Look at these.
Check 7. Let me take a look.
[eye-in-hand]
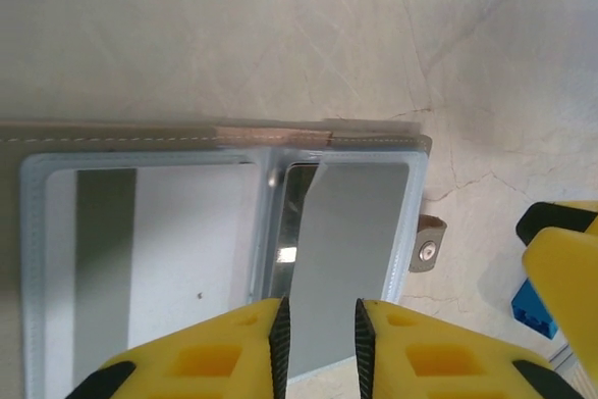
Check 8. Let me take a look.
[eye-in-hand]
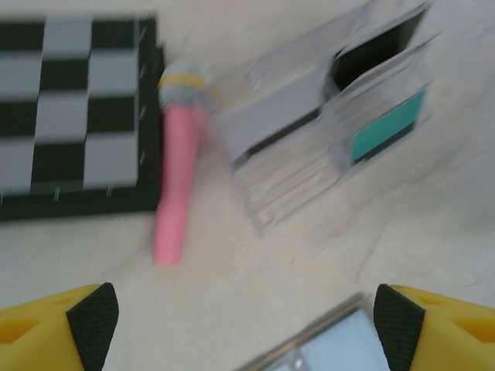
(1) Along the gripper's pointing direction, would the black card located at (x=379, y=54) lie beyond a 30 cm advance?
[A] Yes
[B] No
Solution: B
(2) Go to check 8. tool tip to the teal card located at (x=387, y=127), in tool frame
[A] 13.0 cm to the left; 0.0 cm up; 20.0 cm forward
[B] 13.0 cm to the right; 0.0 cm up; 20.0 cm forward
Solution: B
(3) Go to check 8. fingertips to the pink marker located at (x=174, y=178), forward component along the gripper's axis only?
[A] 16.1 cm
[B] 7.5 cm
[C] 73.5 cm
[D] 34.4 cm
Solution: A
